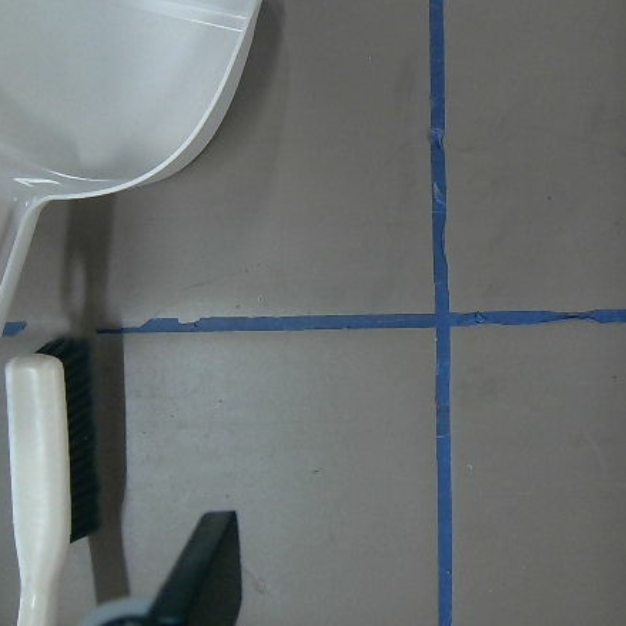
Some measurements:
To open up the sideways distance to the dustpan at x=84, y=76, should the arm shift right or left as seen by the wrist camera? right
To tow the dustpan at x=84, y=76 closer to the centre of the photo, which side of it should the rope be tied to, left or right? right
